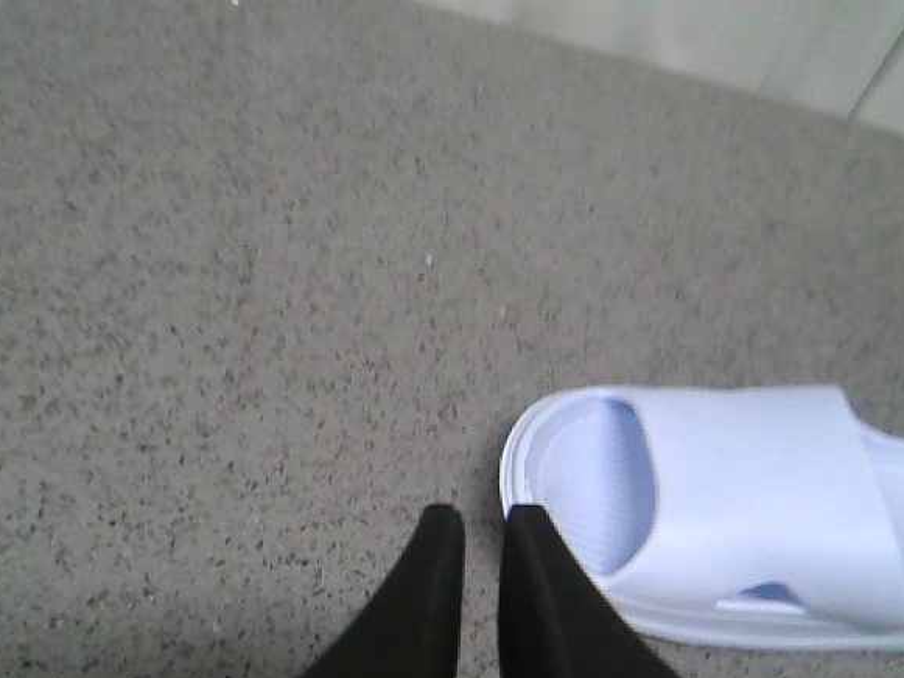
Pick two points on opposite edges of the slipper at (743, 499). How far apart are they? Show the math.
Physical size ~ 8.9 cm
Edge pixels: (741, 645), (745, 390)
Apparent size = sqrt((745 - 741)**2 + (645 - 390)**2) = 255 px
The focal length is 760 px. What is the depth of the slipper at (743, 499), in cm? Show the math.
Distance = focal length * physical size / apparent size = 760 * 8.9 / 255 = 26.5 cm
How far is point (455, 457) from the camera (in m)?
0.292
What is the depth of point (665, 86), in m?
0.518
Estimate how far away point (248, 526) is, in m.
0.256
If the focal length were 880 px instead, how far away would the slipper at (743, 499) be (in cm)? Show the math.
Distance = focal length * physical size / apparent size = 880 * 8.9 / 255 = 30.7 cm
